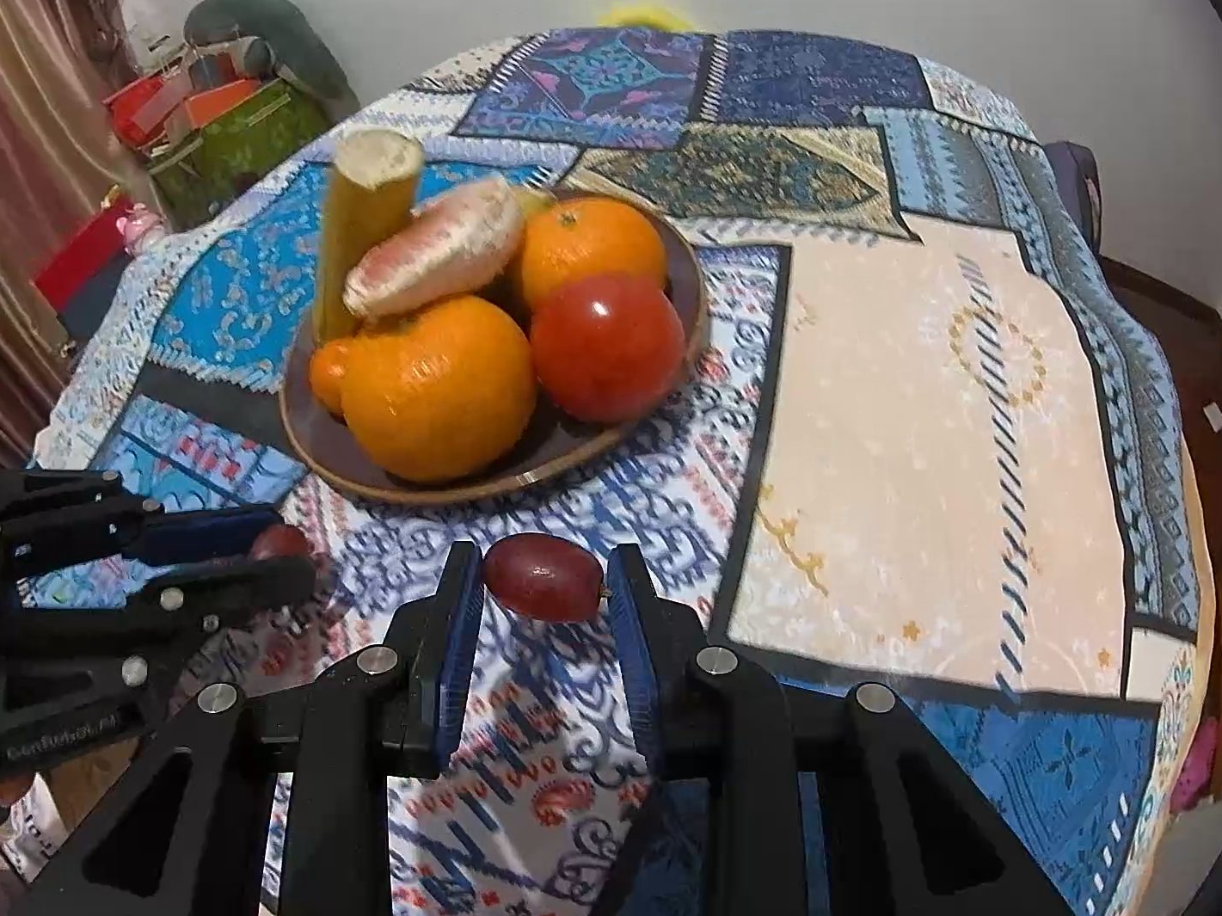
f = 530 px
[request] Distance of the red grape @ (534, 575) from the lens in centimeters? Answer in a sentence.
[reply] The red grape @ (534, 575) appears at a camera distance of 11.5 cm.
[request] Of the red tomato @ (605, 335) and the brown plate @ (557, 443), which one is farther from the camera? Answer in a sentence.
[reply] Between the brown plate @ (557, 443) and the red tomato @ (605, 335), the greater distance from the camera belongs to the brown plate.
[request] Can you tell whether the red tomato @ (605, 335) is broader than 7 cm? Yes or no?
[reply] No.
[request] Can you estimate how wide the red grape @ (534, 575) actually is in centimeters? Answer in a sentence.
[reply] Measured across, the red grape @ (534, 575) comes to 1.9 cm.
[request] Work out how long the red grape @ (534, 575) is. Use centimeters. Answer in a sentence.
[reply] The estimate for the length of the red grape @ (534, 575) is 2.7 cm.
